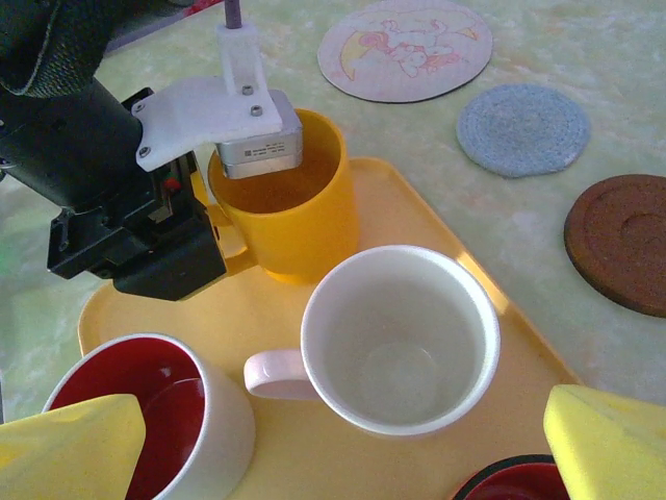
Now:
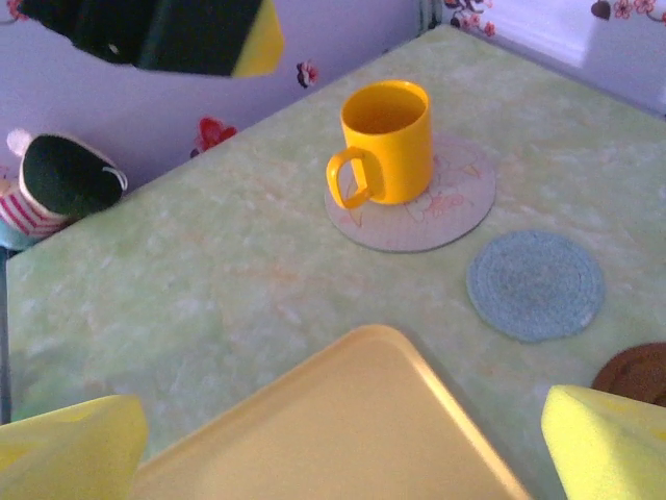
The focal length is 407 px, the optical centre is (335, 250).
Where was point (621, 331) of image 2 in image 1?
[601, 170]
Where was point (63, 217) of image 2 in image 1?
hidden
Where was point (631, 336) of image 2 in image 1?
[610, 174]
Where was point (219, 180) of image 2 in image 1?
[207, 40]
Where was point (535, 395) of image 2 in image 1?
[514, 221]
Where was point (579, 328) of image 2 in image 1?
[561, 165]
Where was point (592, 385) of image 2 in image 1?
[569, 209]
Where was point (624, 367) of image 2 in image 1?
[601, 193]
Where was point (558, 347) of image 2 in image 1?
[540, 182]
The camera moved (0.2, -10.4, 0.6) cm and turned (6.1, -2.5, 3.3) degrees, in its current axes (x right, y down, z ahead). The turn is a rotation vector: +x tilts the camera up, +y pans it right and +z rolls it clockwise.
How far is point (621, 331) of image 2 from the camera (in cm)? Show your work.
In image 1: (601, 170)
Lens distortion: small
Without the rotation = (601, 170) rotated by (-6.1, 2.5, -3.3) degrees = (618, 197)
Disparity in y = 197 - 331 = -134 px
Pixels from centre = 197 - 250 = -53 px
Depth = (focal length * move down - pixels from centre * move ahead) / disparity = (407 * (-10.4) - (-53) * 0.6) / (-134) = (-4232.8 - (-31.8)) / (-134) = -4201 / (-134) = 31.4 cm
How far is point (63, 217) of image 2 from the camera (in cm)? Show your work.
In image 1: hidden, so can't triangulate
Depth: about 51.9 cm
